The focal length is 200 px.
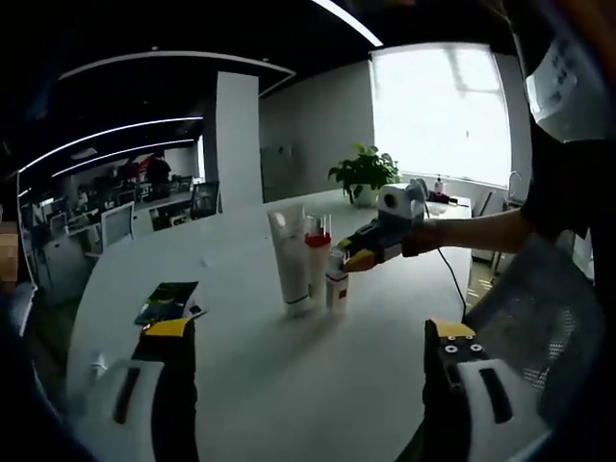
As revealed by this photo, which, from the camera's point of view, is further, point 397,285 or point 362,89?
point 362,89

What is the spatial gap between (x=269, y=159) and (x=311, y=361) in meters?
3.790

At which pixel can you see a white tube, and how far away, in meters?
[288,261], 0.288 meters

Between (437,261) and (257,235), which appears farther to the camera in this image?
(257,235)

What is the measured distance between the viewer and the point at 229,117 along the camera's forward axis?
2.460 m

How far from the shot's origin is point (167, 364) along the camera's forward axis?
5.4 cm

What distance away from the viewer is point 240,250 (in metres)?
0.594

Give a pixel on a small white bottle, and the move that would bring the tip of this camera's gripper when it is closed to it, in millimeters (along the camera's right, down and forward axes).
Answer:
(336, 287), offset (38, 31, 162)

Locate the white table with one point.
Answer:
[241,366]

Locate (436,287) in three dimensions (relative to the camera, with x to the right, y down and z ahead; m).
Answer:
(0.266, 0.120, 0.362)

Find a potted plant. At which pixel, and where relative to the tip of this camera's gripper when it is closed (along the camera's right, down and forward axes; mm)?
(363, 174), offset (274, -347, 894)

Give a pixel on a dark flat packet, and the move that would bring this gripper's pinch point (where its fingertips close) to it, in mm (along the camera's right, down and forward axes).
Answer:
(167, 301), offset (-302, 99, 207)

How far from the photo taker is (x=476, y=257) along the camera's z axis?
184.5 cm

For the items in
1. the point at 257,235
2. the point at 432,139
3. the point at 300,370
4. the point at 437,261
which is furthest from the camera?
the point at 432,139

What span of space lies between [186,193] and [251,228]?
8.102 ft

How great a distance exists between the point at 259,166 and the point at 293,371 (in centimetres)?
315.0

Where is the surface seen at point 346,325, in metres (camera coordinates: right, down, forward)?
(0.056, 0.151, 0.295)

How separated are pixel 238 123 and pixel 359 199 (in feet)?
8.140

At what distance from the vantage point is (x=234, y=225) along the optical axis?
2.787 ft

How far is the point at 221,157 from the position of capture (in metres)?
2.549

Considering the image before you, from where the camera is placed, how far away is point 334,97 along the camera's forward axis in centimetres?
256.7

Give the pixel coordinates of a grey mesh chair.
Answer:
(538, 309)

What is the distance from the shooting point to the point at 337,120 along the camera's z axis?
8.728 ft
